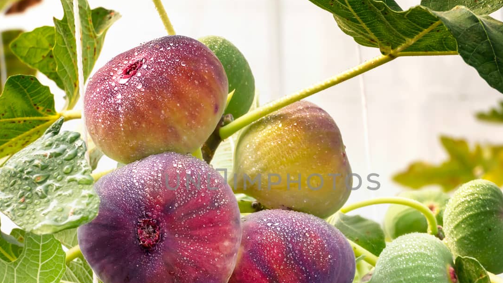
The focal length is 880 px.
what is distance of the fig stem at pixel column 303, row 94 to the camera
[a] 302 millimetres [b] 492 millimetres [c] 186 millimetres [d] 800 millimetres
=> [a] 302 millimetres
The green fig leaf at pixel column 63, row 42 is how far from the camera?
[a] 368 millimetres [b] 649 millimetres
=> [a] 368 millimetres
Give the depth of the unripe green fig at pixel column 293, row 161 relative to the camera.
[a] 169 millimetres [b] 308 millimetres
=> [b] 308 millimetres
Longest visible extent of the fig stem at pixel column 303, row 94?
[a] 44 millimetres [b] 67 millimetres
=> [b] 67 millimetres
